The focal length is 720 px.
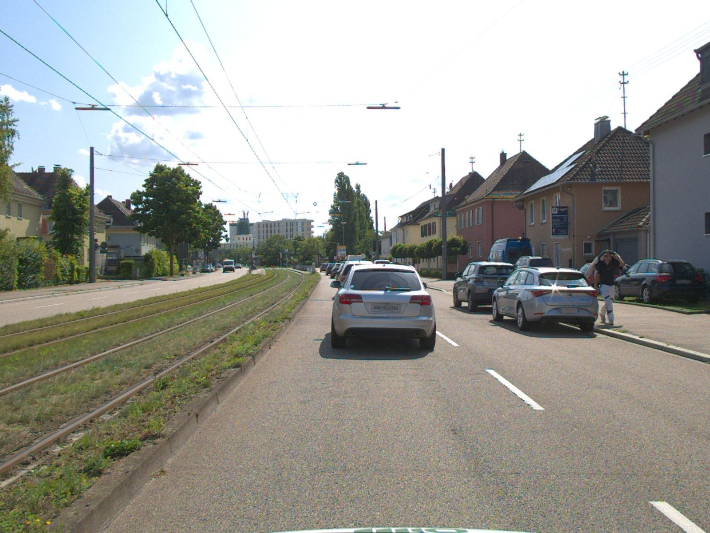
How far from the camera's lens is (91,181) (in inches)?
2341

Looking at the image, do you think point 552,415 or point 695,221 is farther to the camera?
point 695,221

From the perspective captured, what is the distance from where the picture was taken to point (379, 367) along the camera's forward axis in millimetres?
10459

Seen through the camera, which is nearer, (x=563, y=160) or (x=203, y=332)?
(x=203, y=332)

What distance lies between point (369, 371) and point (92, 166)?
54709 mm

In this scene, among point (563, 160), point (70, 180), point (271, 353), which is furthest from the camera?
point (70, 180)

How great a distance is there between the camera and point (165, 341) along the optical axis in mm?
13500

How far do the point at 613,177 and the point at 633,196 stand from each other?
1.47 metres

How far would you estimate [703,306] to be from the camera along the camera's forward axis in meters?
21.7

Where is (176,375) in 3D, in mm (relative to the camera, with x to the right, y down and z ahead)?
(-2241, 1304, 9088)

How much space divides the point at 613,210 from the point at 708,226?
1449cm

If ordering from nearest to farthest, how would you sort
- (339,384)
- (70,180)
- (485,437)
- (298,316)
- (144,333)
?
(485,437), (339,384), (144,333), (298,316), (70,180)

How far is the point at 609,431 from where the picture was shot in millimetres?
6621

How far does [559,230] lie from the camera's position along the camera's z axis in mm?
41327

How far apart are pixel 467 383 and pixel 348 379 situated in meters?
1.56

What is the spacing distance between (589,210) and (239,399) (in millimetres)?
35758

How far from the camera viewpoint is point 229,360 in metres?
9.81

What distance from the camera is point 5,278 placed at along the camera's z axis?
43117 millimetres

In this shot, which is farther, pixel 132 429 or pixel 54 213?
pixel 54 213

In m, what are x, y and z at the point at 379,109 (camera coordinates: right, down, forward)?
(1.23, -7.46, 35.74)

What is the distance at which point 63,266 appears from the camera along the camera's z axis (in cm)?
5343

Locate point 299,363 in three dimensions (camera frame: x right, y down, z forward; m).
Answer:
(-0.83, 1.40, 10.86)

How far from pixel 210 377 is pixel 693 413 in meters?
5.43
